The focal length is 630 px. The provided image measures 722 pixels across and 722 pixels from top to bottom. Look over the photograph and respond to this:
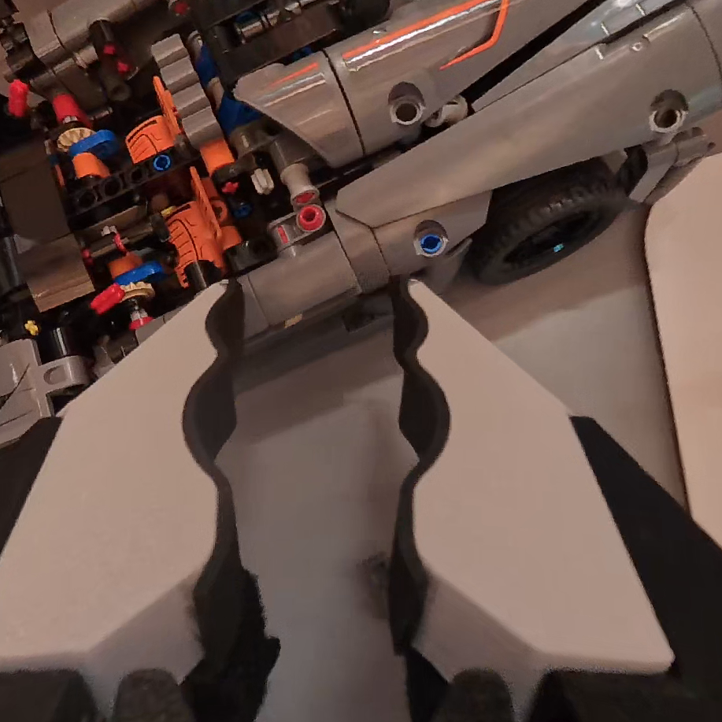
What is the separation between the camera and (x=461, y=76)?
0.142 m

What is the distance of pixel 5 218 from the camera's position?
0.168 metres

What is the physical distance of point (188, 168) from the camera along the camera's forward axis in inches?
6.79

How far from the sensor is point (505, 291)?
19.6 cm

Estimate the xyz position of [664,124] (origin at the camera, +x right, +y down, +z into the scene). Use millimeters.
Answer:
(68, -54, 148)

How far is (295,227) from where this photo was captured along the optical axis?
15.4 centimetres

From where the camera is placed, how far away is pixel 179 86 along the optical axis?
0.151 meters

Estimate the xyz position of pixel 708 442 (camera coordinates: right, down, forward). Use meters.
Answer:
(0.093, 0.022, 0.179)

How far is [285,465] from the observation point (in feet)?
0.630

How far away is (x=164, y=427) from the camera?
0.089m

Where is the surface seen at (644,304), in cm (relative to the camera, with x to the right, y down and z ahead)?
(8.2, -1.7, 19.1)

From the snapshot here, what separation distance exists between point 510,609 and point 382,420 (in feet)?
0.406

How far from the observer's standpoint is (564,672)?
0.211 feet
